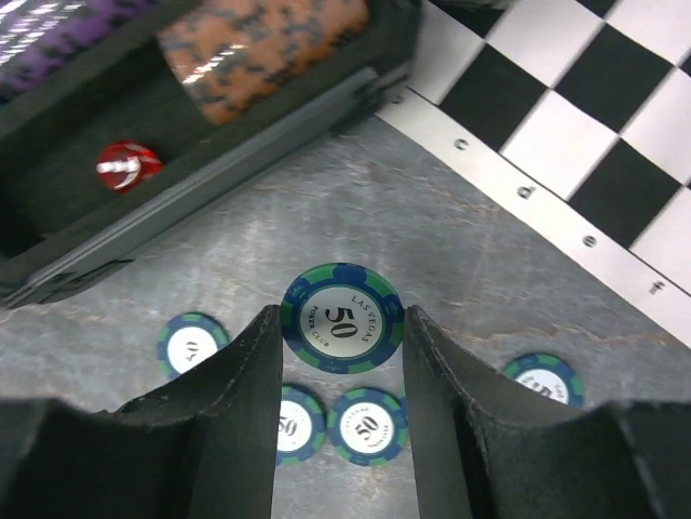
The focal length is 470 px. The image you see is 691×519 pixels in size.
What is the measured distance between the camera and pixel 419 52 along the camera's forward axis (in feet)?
0.708

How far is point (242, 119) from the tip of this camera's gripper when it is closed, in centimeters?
8.3

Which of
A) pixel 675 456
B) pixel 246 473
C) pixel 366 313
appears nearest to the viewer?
pixel 675 456

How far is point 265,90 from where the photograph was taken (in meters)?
0.170

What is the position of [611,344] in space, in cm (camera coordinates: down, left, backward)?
(3.9, -12.4, -21.5)

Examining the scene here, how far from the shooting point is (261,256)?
0.236 meters

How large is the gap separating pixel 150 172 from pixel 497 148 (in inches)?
5.99

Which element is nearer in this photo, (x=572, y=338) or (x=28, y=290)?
(x=28, y=290)

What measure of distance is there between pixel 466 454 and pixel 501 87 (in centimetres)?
19.1

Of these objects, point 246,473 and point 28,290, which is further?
point 28,290

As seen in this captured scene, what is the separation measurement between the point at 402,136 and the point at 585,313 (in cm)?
11.9

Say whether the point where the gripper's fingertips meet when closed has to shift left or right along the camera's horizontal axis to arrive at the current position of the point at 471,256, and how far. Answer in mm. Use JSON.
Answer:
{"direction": "right", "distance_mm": 60}

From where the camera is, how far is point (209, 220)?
238mm

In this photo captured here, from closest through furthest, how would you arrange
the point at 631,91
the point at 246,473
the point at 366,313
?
the point at 246,473, the point at 366,313, the point at 631,91

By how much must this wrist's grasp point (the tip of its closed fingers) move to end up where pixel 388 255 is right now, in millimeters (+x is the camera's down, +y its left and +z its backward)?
(-19, -21, -77)

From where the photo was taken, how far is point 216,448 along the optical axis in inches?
2.51

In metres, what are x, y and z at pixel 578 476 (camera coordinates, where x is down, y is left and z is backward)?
(0.019, -0.020, -0.040)

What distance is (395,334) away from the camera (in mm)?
146

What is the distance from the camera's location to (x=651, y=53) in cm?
20.3

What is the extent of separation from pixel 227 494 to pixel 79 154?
184 mm

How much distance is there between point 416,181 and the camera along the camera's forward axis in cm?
22.3

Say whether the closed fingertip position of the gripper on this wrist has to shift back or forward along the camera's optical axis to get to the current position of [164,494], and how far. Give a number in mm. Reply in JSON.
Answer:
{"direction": "back", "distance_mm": 94}

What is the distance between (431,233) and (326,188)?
0.055m

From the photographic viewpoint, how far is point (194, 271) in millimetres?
241

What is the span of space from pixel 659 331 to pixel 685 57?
122 millimetres

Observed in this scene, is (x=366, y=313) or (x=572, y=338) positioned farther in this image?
(x=572, y=338)

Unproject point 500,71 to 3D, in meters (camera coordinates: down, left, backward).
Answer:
(-0.086, -0.071, -0.212)
